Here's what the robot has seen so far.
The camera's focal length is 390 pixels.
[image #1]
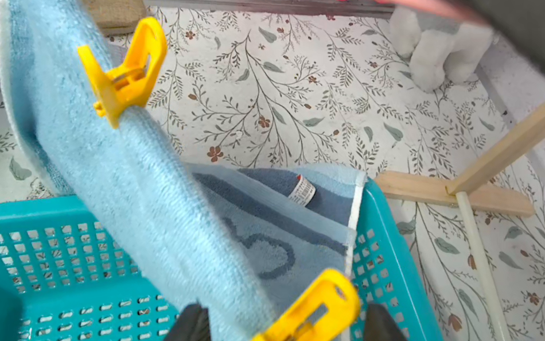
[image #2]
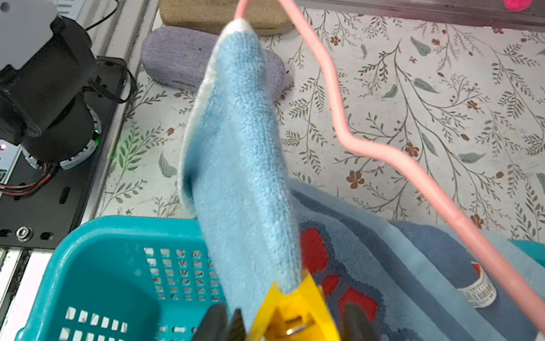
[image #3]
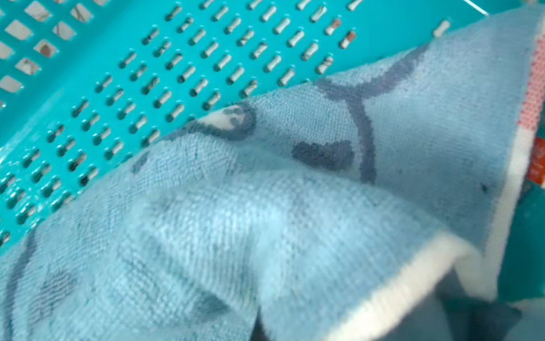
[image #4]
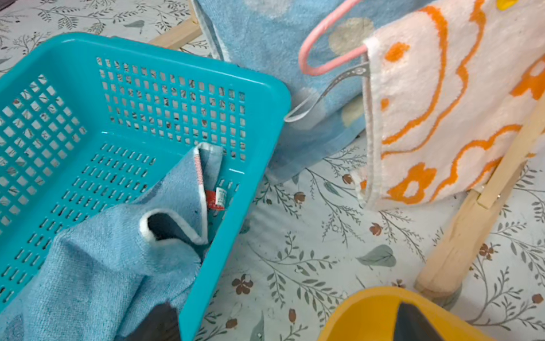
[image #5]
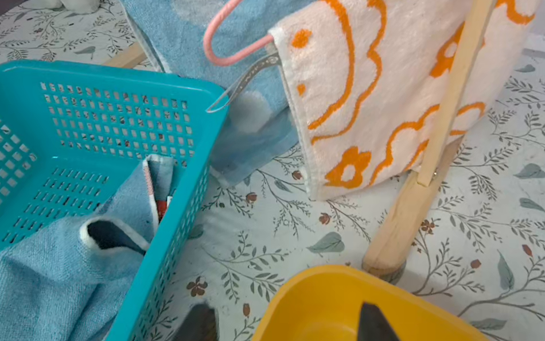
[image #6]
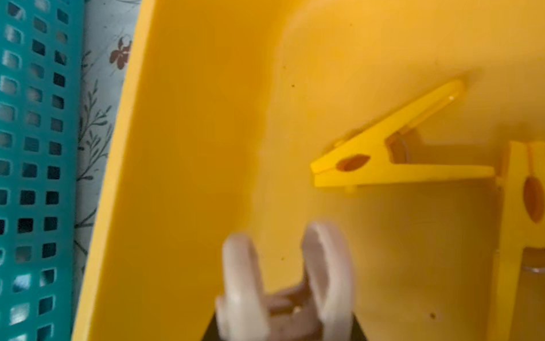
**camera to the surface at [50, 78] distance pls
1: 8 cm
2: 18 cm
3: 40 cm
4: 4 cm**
2

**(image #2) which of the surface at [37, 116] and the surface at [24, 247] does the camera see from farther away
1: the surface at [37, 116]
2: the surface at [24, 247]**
2

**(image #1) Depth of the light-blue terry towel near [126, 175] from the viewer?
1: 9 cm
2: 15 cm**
2

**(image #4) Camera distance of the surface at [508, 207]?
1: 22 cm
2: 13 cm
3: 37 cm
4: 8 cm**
3

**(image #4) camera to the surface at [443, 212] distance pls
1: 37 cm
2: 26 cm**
1

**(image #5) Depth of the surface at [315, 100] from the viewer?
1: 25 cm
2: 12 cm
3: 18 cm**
1

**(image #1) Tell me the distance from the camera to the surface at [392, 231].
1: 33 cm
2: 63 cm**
1

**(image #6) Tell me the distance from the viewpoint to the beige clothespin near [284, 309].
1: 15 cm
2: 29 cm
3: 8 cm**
3

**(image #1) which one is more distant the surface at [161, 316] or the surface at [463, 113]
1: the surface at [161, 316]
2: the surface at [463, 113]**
2

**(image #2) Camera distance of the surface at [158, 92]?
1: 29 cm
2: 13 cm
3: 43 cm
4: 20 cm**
3

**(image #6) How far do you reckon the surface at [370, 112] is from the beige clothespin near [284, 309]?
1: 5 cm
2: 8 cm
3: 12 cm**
2

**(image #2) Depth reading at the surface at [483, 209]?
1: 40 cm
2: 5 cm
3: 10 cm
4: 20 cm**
1

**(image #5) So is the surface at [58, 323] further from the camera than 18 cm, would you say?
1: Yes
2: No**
1

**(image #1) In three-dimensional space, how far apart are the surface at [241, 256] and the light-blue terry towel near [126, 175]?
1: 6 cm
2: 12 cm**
1

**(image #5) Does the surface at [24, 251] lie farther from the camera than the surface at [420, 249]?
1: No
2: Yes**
1

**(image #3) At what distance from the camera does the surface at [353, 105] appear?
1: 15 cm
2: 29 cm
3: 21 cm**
1

